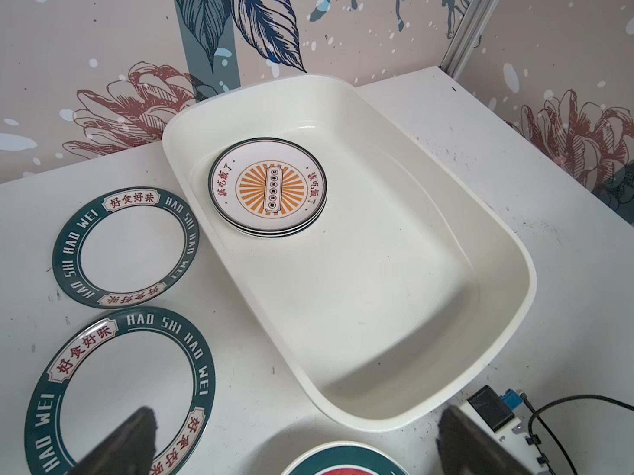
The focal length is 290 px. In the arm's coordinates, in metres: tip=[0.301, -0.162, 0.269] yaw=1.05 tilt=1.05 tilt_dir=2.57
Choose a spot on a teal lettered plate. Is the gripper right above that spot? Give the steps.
Teal lettered plate: at (120, 394)
Going straight down, the gripper lands at: (270, 448)
Gap right in the picture ≈ -0.164 m
Gap up in the picture ≈ 0.047 m
Picture right, in the arm's axes = (cos(yaw), sin(yaw)) = (cos(1.05), sin(1.05)) = (0.498, 0.867)
Picture up, in the arm's axes = (-sin(yaw), cos(yaw)) = (-0.867, 0.498)
Move = gap right × picture right + gap up × picture up = -0.164 × (0.498, 0.867) + 0.047 × (-0.867, 0.498) = (-0.122, -0.119) m
New position = tip + move = (0.301, -0.162) + (-0.122, -0.119) = (0.179, -0.281) m
Length of the move = √((-0.122)² + (-0.119)²) = 0.170 m
Lined up (within 0.02 m)? 0.170 ≥ 0.02, so no
